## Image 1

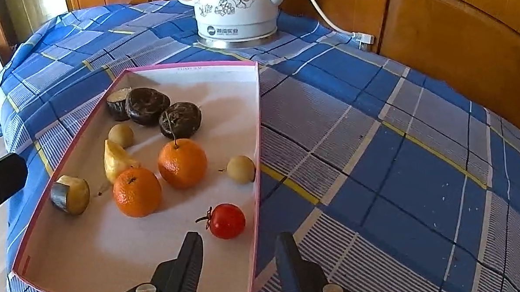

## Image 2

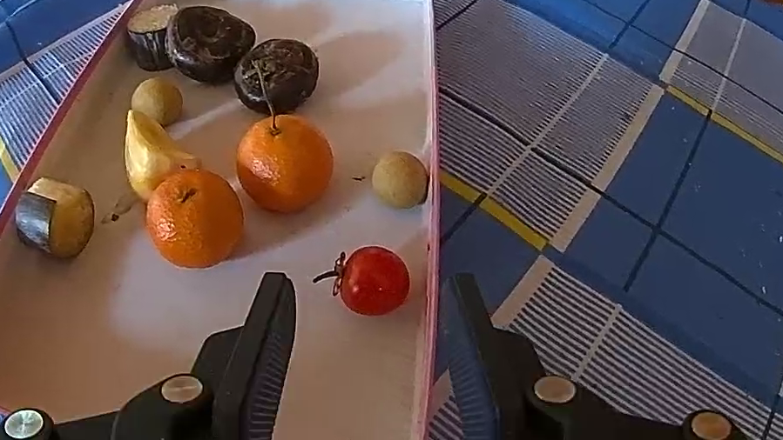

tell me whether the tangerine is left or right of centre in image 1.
left
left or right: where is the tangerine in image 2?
left
